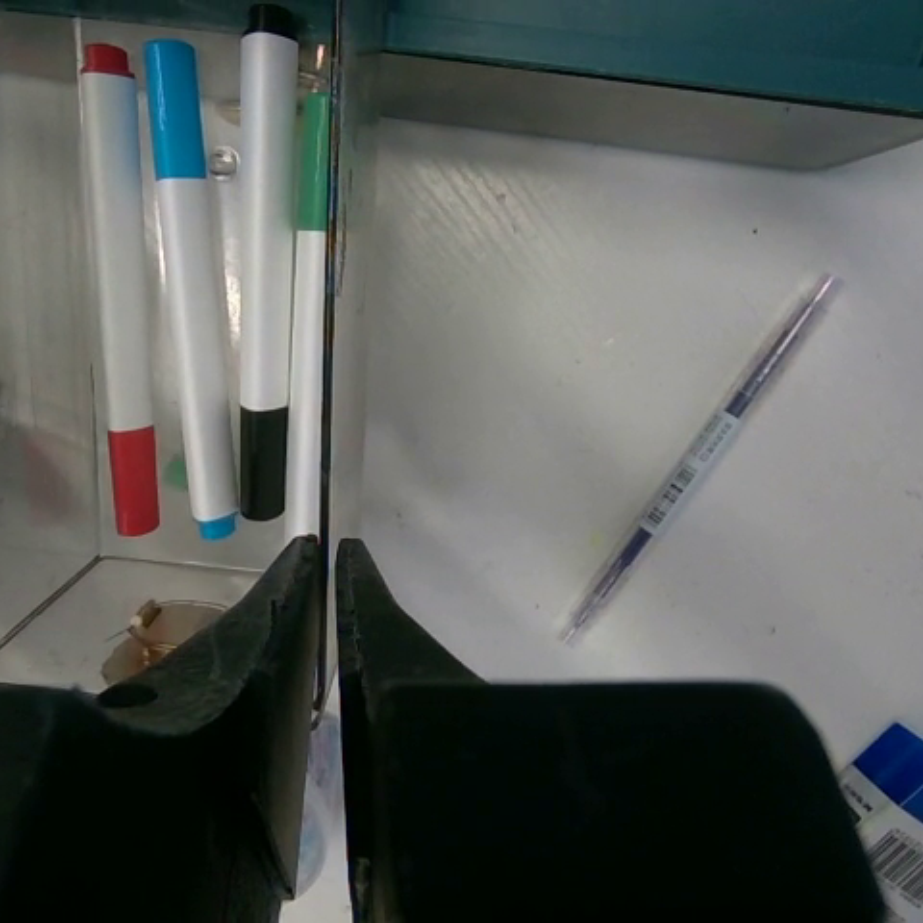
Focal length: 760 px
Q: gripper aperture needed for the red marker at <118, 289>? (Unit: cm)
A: 1.2 cm
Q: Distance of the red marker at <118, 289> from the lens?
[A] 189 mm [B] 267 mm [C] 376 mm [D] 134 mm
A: A
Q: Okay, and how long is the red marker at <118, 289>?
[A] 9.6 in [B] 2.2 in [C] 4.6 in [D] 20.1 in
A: C
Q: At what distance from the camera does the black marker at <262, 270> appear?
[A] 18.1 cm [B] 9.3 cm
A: A
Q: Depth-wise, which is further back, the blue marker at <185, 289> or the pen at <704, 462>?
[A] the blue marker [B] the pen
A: B
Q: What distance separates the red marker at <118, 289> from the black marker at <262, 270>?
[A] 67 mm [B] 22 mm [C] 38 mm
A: C
